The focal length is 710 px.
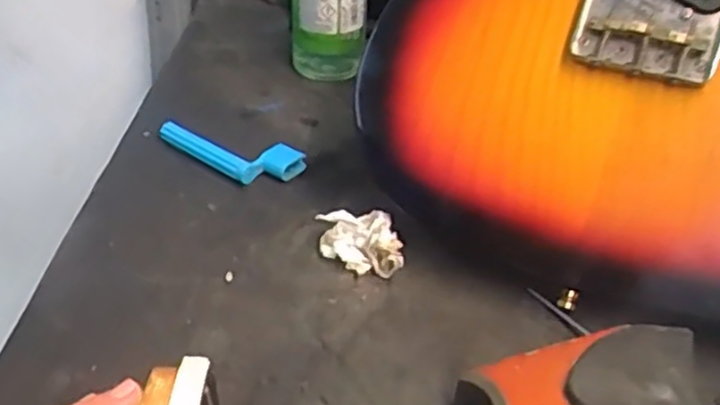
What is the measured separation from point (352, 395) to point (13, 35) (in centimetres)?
69.6

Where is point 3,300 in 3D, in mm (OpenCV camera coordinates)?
(-515, 141, 1028)

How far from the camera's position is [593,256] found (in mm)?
407

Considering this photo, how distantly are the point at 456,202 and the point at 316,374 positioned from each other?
13.8 cm

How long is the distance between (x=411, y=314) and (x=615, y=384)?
131 mm

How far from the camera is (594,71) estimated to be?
40.8 cm

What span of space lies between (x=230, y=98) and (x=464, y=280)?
0.271 m

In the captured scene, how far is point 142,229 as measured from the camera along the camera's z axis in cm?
46.4

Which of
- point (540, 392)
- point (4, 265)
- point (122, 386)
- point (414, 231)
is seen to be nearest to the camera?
point (122, 386)

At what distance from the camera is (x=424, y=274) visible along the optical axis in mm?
434

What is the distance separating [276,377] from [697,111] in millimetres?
269

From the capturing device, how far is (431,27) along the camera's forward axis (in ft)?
1.470

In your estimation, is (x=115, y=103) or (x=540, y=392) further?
(x=115, y=103)

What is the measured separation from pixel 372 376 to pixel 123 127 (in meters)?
0.617

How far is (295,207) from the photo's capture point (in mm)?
485

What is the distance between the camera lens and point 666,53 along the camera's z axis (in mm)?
391

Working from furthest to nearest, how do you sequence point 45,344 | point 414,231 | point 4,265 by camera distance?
point 4,265, point 414,231, point 45,344

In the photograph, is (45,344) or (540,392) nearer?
(540,392)

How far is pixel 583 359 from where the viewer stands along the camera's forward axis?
0.312 metres

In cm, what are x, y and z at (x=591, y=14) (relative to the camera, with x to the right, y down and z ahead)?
(13.2, -10.7, 40.4)

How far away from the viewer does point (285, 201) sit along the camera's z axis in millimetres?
491

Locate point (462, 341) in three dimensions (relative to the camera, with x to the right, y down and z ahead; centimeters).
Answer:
(5.6, 7.6, 39.0)

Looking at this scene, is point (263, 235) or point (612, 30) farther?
point (263, 235)
